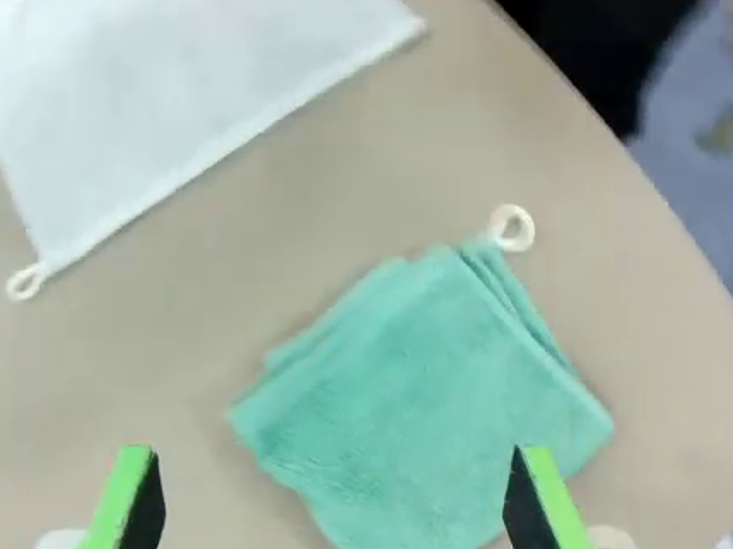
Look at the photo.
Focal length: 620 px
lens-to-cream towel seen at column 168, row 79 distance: 48.1 centimeters
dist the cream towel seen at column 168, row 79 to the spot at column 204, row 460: 30.7 centimeters
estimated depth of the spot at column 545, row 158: 43.9 centimeters
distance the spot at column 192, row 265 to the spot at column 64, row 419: 15.2 centimeters
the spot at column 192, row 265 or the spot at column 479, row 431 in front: the spot at column 479, row 431
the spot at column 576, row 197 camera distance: 43.0 centimeters
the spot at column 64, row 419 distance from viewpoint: 41.4 centimeters
